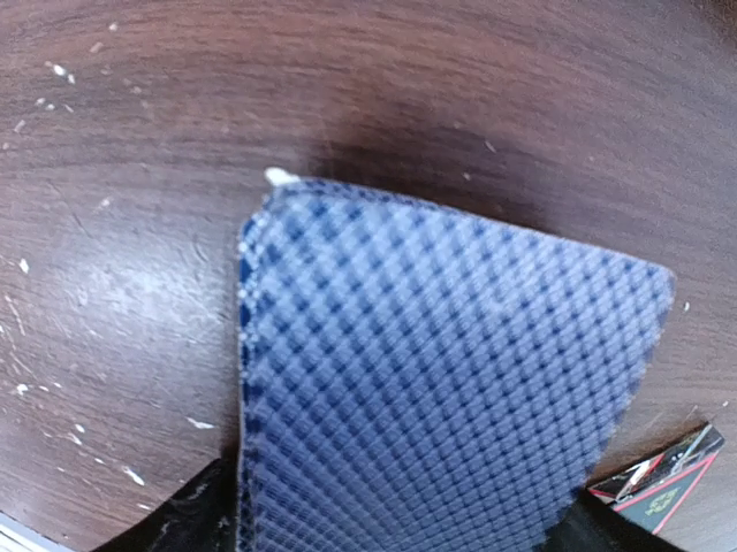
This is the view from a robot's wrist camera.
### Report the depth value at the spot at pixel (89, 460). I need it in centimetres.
9.4

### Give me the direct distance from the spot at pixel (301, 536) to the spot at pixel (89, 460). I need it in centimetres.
8.5

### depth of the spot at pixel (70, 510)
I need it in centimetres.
10.5

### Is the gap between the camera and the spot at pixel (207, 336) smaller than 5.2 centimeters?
No.

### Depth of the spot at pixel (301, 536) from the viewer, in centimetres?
6.3

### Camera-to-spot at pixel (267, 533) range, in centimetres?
6.3

